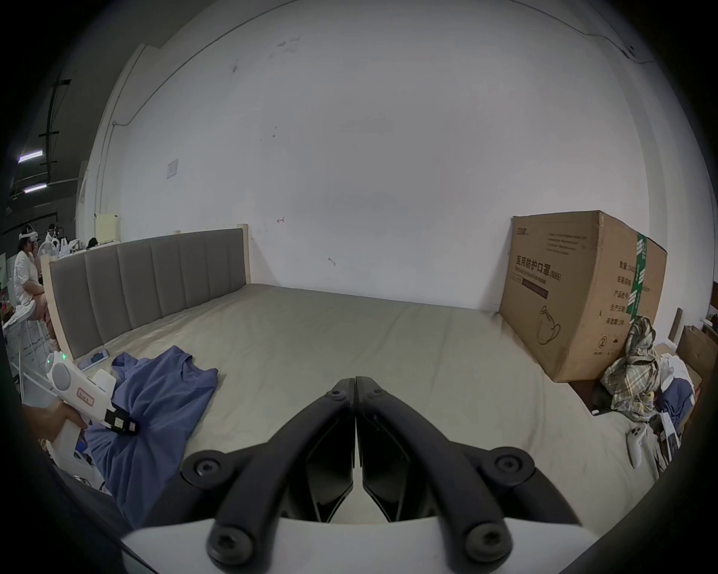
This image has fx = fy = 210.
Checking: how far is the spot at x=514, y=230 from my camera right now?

32.9 in

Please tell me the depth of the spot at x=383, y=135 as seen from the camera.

35.1 in

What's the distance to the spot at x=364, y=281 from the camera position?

44.2 in

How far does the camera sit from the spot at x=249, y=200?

46.2 in

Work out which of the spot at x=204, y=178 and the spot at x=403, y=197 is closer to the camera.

the spot at x=403, y=197

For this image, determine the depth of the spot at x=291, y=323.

30.2 in

